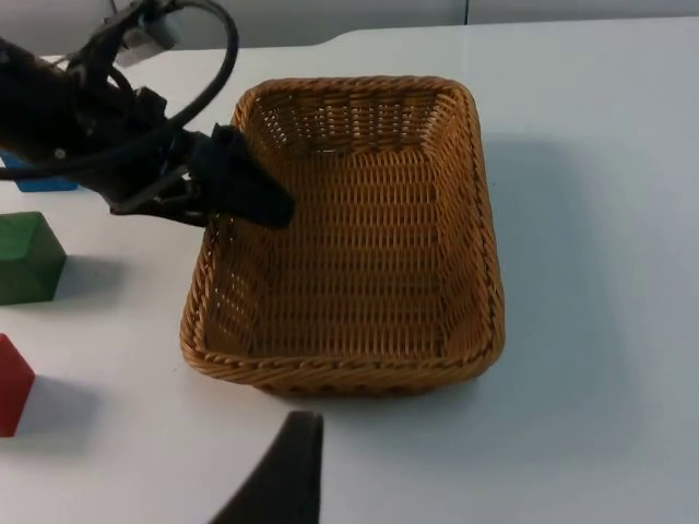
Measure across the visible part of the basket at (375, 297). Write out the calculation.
Actual span ≈ 19.2 cm
Edge pixels: (204, 235), (494, 235)
Span in pixels = 494 − 204 = 290 px
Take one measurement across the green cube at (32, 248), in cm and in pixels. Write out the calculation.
Actual span ≈ 6.8 cm
Edge pixels: (32, 212), (32, 301)
Span in pixels = 301 − 212 = 89 px
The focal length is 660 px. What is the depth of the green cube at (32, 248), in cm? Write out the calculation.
Depth = focal length × actual span / span in pixels = 660 × 6.8 / 89 = 50.4 cm
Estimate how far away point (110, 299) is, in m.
0.512
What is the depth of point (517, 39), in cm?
72.1
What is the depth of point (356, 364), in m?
0.389
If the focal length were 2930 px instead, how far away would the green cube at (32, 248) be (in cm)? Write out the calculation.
Depth = focal length × actual span / span in pixels = 2930 × 6.8 / 89 = 223.9 cm
